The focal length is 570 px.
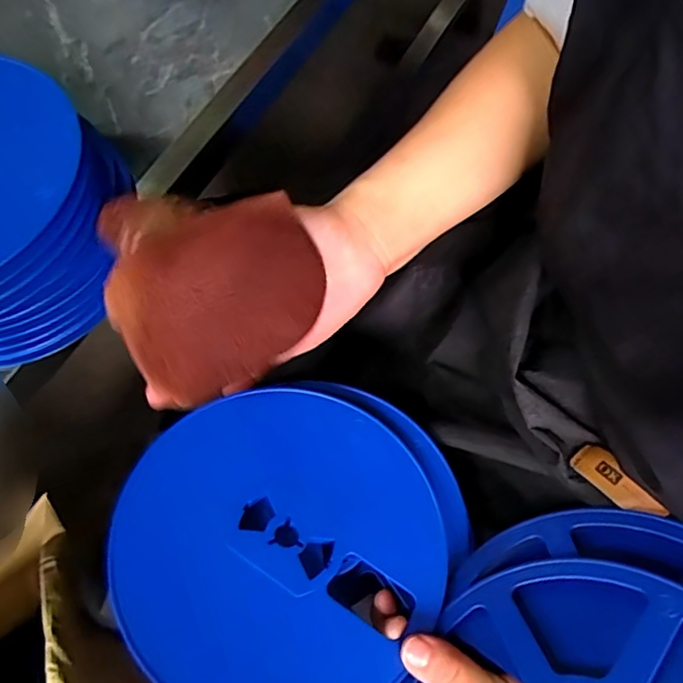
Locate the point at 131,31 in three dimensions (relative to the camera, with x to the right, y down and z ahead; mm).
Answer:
(-189, -278, 514)

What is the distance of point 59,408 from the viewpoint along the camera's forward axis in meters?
0.77

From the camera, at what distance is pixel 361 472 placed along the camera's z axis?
0.33 metres

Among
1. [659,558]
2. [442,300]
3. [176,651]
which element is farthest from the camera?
[442,300]

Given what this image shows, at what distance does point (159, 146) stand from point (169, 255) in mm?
243

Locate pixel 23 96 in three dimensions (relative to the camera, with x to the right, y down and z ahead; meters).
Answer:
(-0.201, -0.155, 0.360)

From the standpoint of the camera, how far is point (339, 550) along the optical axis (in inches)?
12.07

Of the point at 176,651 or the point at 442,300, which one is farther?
the point at 442,300

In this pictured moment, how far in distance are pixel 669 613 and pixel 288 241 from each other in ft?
0.83

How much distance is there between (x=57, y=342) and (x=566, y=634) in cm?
34.5

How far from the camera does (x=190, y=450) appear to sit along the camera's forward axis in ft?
1.04

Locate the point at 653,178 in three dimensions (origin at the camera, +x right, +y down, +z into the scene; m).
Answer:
(0.127, -0.066, 0.232)

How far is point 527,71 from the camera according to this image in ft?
1.10

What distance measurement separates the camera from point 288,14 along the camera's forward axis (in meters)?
0.53

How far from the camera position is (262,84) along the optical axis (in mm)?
498

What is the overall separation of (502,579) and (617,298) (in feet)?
0.51

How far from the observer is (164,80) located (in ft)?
1.62

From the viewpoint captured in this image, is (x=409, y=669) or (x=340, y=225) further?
(x=340, y=225)

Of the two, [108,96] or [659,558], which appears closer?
[659,558]

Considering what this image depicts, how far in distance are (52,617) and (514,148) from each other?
0.47 metres

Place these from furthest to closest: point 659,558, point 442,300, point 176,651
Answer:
point 442,300
point 659,558
point 176,651

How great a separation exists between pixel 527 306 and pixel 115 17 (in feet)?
1.48

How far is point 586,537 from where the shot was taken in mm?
310
